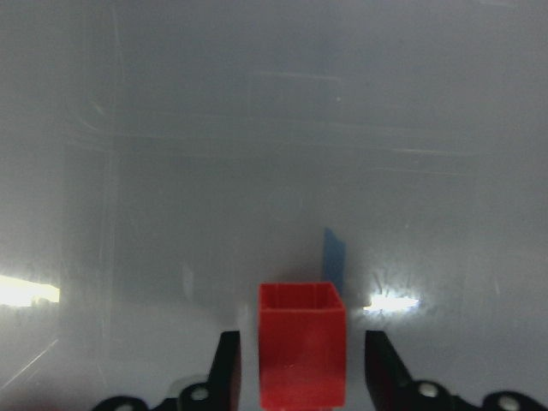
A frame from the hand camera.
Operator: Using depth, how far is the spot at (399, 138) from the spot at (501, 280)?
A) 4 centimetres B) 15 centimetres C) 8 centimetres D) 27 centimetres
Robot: C
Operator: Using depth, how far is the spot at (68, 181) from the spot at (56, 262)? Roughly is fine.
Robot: 4 centimetres
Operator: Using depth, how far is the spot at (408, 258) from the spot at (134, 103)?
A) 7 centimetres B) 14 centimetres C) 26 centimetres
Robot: B
